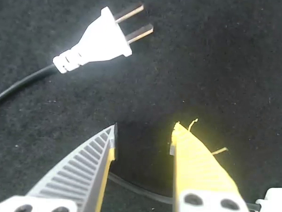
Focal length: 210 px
Find the depth of the loose two-prong plug near 97,39.

105 mm

need distance the spot at pixel 137,49 to the loose two-prong plug near 97,39

27 mm

Checking: how far is the spot at pixel 25,129 from my camera right now?

118 mm

Distance between the spot at pixel 48,90 and the spot at pixel 112,184 please

69 mm

